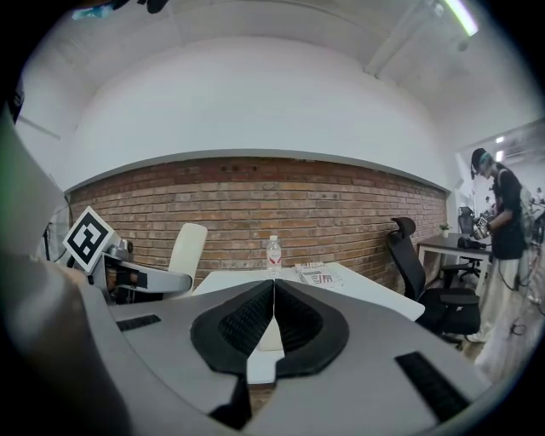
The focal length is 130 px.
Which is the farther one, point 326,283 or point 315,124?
point 315,124

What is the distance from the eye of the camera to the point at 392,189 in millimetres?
906

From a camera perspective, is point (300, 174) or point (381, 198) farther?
point (381, 198)

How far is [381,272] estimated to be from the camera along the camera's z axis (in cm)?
86.6

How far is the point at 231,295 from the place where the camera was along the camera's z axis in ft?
0.256

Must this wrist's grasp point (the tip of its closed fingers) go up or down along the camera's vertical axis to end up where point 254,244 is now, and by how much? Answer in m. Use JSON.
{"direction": "down", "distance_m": 0.112}

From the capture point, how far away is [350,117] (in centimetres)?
71.3

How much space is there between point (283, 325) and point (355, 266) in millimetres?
992

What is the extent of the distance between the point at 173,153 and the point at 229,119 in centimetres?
37.3

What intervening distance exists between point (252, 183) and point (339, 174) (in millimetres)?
611

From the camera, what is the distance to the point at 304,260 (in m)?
0.786

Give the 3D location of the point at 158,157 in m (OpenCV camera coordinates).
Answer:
(-0.681, -0.352, 0.574)

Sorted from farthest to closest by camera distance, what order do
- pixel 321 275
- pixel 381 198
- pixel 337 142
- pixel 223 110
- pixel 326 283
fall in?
pixel 381 198 → pixel 337 142 → pixel 223 110 → pixel 321 275 → pixel 326 283

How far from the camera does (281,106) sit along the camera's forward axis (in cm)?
65.0

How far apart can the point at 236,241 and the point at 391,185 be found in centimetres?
136.1

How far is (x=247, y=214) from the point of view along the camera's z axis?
757 millimetres

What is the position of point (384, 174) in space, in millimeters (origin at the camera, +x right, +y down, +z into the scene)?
(975, -379, 898)

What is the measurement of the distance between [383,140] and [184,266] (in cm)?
134.9

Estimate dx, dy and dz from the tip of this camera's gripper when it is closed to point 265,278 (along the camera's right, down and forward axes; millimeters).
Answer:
(-37, 268, 534)

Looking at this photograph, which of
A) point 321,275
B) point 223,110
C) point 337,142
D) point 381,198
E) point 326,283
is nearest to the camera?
point 326,283

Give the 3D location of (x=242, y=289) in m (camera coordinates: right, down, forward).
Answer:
(-0.024, 0.054, 0.089)

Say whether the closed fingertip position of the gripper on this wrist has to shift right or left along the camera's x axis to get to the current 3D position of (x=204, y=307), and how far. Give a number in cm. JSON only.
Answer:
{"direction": "left", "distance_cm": 3.2}

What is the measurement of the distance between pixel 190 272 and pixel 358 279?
0.682 metres

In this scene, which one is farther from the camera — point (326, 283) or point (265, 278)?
point (265, 278)

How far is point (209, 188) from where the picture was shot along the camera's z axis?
736mm

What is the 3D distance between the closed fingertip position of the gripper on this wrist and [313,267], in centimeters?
63.6

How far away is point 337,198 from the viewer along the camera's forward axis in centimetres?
82.9
